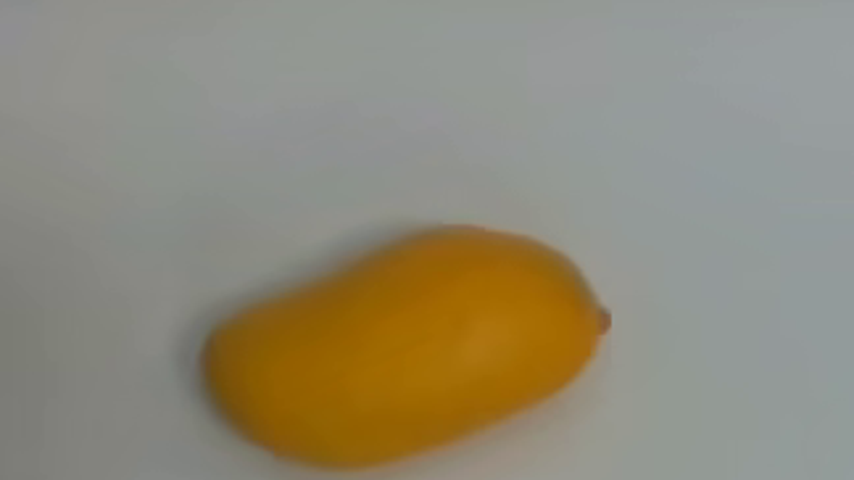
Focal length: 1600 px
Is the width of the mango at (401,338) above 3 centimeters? yes
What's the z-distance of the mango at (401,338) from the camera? around 47.8 centimeters
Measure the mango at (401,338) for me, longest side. around 11.5 centimeters
